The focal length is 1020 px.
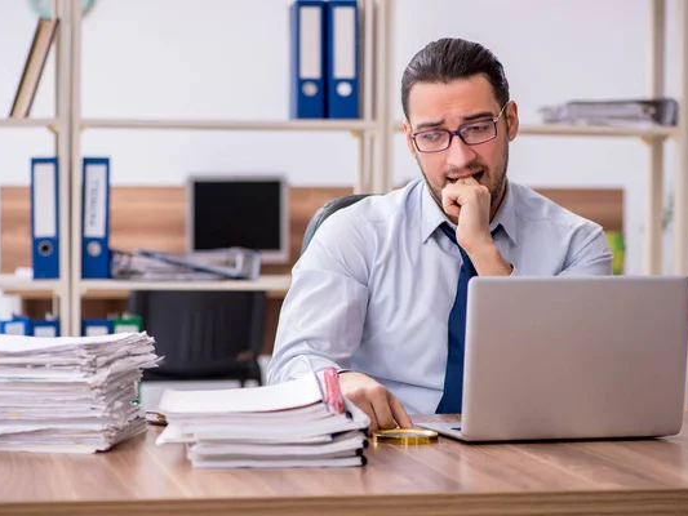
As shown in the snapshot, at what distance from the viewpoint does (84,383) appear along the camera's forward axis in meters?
1.30

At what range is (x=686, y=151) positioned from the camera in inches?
124

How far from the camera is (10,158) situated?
544 centimetres

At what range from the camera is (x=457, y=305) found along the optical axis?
1.88 meters

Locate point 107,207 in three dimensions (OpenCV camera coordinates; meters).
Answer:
(-0.68, -0.15, 2.94)

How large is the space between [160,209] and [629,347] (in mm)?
3850

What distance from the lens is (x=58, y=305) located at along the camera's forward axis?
3039 mm

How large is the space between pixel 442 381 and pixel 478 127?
1.57 feet

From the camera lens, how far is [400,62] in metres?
5.69

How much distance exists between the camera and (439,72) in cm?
191

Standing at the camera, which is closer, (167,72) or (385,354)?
(385,354)

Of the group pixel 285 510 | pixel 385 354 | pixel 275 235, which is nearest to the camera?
pixel 285 510

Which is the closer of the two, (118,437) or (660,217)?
(118,437)

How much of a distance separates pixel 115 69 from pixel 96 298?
4.37 feet

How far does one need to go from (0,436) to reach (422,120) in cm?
97

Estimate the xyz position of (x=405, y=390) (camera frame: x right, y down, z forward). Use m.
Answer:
(0.12, 0.25, 1.90)

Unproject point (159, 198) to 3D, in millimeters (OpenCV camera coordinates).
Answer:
(-899, -292, 4945)

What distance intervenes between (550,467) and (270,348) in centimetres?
391

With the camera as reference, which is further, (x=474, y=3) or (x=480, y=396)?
(x=474, y=3)

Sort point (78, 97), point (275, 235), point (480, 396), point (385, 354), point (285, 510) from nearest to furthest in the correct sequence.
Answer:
point (285, 510), point (480, 396), point (385, 354), point (78, 97), point (275, 235)

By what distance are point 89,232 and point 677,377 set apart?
199cm

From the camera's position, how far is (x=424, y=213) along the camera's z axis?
2.03 m

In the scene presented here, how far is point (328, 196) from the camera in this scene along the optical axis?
5058 millimetres
